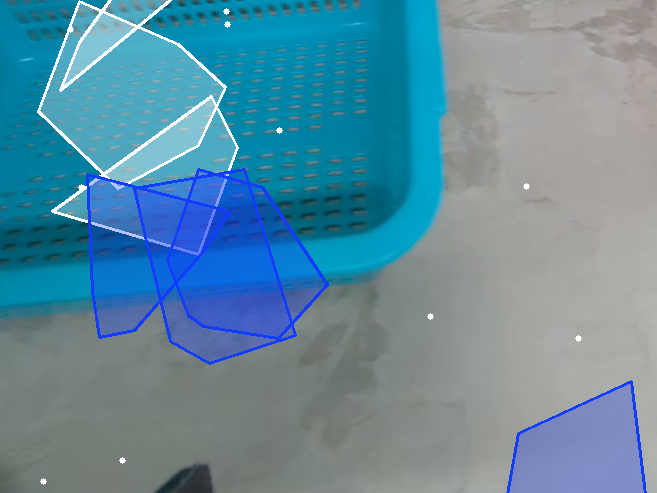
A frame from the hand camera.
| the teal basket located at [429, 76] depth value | 20.5cm. |
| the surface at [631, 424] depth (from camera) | 22.5cm. |
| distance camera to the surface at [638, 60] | 29.7cm. |
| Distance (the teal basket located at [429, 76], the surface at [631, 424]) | 18.1cm. |
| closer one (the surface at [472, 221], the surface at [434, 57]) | The surface at [434, 57]. |
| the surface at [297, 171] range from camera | 32.6cm. |
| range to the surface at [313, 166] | 32.4cm. |
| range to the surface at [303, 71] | 36.1cm. |
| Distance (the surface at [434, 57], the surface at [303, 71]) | 17.0cm. |
